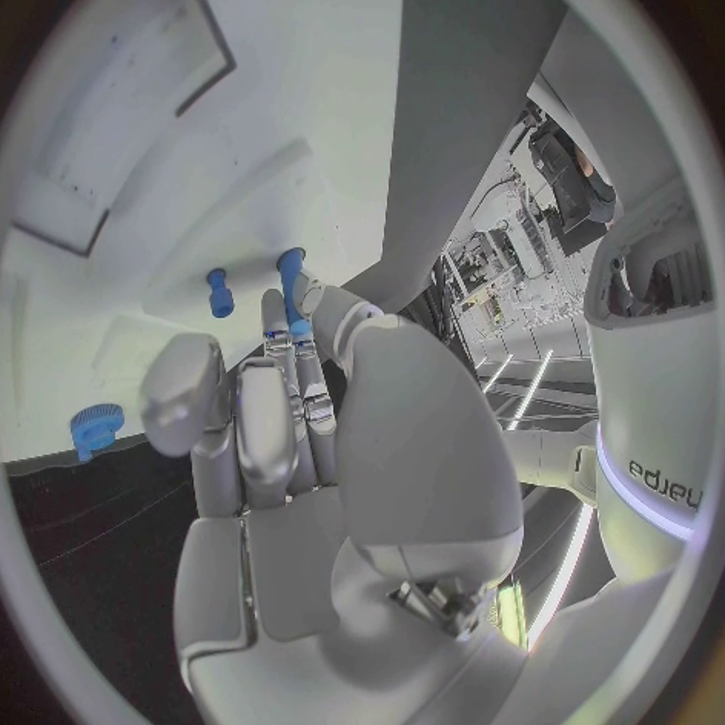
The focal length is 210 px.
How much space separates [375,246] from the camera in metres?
0.20

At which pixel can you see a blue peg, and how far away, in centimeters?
[291,278], 12.4 centimeters

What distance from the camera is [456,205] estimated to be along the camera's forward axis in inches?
8.75

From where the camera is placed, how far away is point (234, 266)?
10.3 cm

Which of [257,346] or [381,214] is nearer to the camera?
[381,214]

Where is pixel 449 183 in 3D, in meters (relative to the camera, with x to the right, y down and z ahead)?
(0.089, -0.143, 0.169)

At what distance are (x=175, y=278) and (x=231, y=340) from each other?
100mm

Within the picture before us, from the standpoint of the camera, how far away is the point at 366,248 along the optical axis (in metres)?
0.19

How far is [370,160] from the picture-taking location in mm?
101

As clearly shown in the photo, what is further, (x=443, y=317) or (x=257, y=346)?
(x=443, y=317)

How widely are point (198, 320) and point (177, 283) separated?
0.129ft

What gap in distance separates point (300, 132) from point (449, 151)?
0.13 metres

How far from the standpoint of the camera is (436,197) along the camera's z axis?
0.18 m

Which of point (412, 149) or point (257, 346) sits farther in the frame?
point (257, 346)

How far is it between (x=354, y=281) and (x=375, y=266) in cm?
3.1

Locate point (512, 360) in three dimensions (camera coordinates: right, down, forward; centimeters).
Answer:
(314.9, -3.5, 372.6)

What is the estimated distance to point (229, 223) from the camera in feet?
0.26

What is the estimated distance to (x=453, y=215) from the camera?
0.804ft
